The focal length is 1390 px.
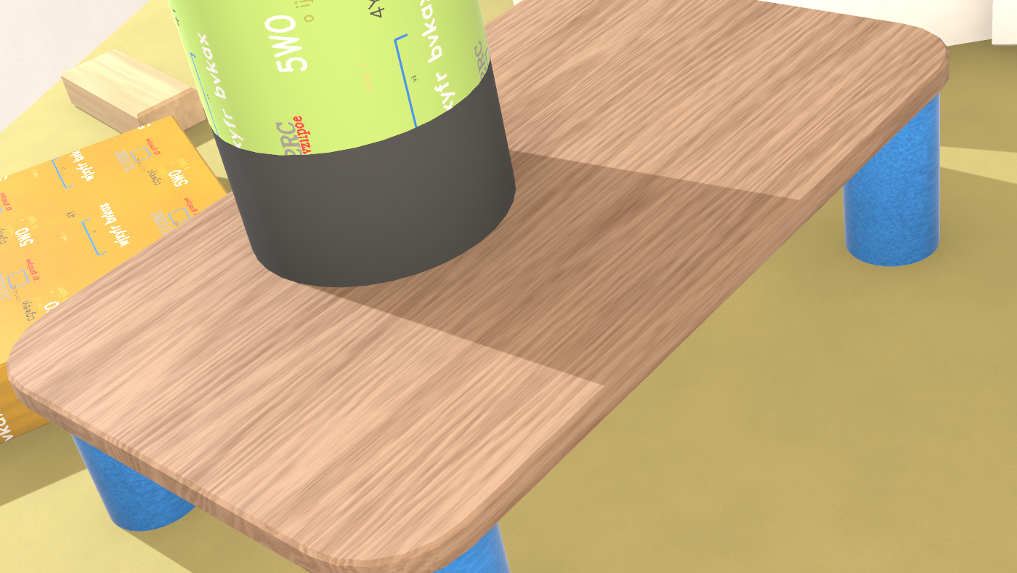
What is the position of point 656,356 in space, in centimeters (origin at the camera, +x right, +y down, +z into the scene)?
(3.4, 1.6, 32.2)

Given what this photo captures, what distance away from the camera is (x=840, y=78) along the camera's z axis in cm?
40.5

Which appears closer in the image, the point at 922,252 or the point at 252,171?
the point at 252,171

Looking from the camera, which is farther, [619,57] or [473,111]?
[619,57]

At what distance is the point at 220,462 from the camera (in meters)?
0.31

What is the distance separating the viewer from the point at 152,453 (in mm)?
319

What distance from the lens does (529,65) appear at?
448 millimetres

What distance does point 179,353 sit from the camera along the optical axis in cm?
35.0

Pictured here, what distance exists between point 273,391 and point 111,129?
1.052 ft

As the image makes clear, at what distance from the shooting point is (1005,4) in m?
0.52

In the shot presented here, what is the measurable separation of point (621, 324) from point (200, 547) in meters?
0.14

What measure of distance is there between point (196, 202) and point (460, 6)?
7.13 inches

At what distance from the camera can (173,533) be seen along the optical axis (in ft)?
1.28

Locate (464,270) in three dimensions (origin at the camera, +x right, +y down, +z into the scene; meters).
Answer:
(-0.011, -0.004, 0.358)

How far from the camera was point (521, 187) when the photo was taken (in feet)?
1.27

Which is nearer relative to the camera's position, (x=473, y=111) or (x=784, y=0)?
(x=473, y=111)

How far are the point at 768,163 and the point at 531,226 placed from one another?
0.217 feet
